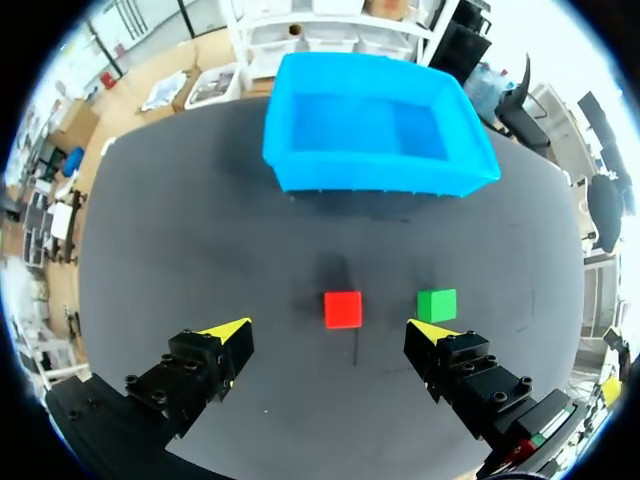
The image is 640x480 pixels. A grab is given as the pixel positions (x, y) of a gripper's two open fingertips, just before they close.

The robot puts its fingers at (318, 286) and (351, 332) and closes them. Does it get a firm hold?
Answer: Yes

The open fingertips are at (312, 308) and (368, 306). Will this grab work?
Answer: Yes

